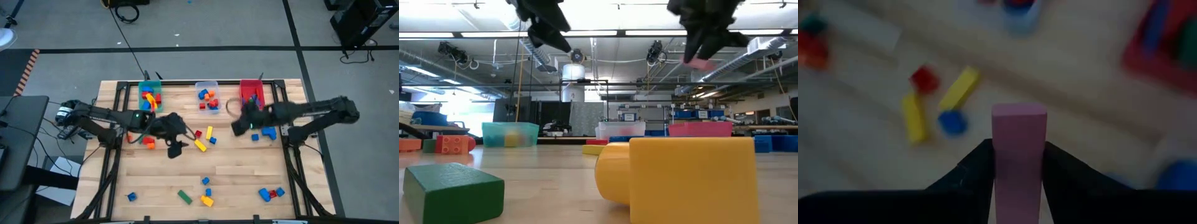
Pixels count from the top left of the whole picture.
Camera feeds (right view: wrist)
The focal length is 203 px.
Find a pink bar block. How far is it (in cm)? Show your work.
Location: (1017, 134)
Edge pixels: (995, 163), (1042, 163)
Span in the image = 1042 - 995 = 47 px
Actual span ≈ 2.1 cm
Depth = focal length * actual span / span in the image = 203 * 2.1 / 47 = 9.1 cm
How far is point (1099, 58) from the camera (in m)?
0.268
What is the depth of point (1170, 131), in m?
0.239
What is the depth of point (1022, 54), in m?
0.294
